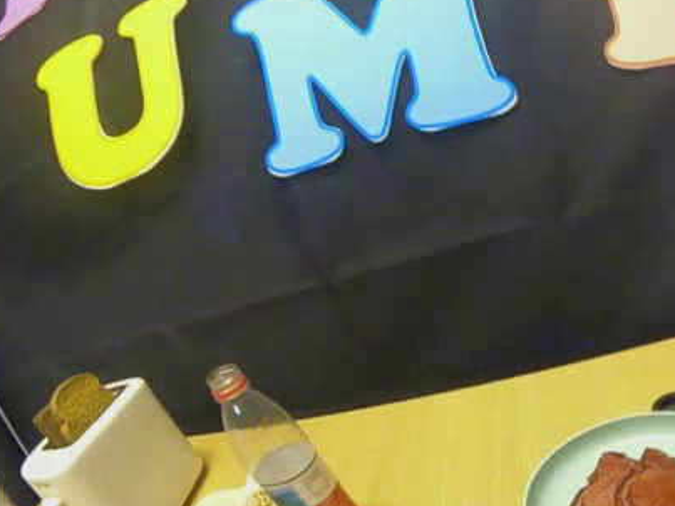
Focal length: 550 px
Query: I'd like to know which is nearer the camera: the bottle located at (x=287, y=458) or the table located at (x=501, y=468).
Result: Between the bottle located at (x=287, y=458) and the table located at (x=501, y=468), the one more in the foreground is the bottle.
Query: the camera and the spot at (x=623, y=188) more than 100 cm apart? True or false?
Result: False.
